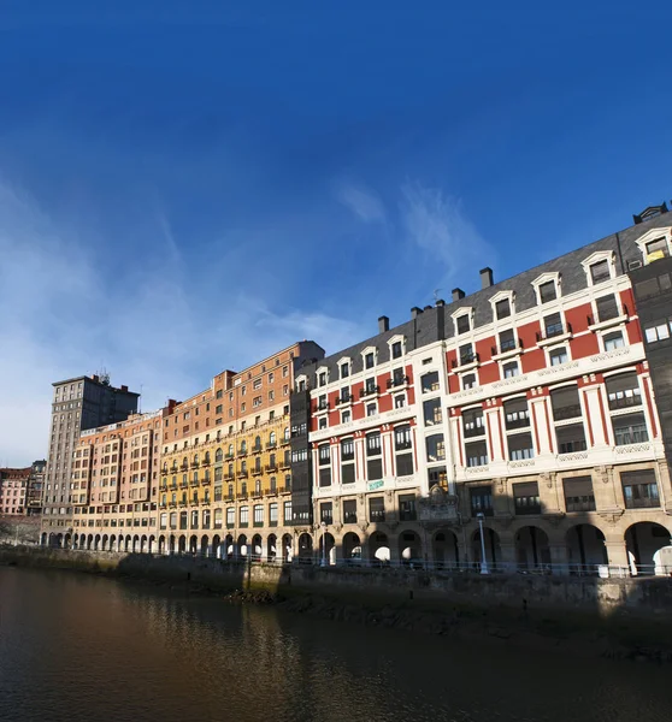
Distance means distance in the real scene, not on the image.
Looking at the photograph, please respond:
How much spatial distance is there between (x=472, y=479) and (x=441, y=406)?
798 centimetres

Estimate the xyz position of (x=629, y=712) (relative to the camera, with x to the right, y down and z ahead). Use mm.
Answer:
(13388, 16082, 25016)

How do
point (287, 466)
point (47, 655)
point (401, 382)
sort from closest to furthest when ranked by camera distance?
point (47, 655) < point (401, 382) < point (287, 466)

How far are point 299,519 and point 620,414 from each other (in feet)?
136

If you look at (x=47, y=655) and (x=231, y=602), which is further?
(x=231, y=602)

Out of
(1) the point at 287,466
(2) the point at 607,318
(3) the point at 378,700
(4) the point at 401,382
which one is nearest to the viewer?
(3) the point at 378,700

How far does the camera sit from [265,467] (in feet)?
260

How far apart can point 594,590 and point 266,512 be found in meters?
49.7

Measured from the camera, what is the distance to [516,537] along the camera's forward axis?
47688 millimetres

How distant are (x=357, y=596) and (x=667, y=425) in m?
30.3

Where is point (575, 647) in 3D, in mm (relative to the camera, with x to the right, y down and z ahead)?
(15106, 18150, 34625)

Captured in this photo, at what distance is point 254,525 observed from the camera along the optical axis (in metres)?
79.7

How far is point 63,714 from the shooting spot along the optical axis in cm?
2673

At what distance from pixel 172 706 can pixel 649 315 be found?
40.7 metres

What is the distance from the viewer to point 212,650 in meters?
38.7

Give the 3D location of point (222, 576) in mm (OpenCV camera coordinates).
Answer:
(-14656, 27838, 70562)

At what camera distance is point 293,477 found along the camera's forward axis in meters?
72.5

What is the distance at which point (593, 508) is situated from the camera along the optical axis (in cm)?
4325

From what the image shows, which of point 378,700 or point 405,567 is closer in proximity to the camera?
point 378,700

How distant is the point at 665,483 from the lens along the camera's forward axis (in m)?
39.6

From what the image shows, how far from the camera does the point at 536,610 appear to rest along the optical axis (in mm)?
38844

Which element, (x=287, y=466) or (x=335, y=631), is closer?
(x=335, y=631)

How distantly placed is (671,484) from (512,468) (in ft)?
41.7
